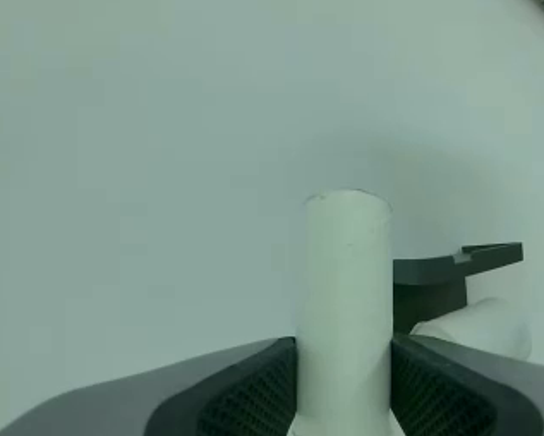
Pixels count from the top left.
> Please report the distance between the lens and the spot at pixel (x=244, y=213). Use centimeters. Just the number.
24.9
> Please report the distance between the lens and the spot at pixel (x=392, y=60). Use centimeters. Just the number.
31.7
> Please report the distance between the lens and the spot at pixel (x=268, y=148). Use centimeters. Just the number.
26.1
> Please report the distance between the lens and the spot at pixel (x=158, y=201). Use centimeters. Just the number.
23.7
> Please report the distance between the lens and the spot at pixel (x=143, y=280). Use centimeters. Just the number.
22.5
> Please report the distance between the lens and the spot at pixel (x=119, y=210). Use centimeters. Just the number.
22.9
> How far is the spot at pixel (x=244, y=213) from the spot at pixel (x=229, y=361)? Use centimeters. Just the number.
17.9
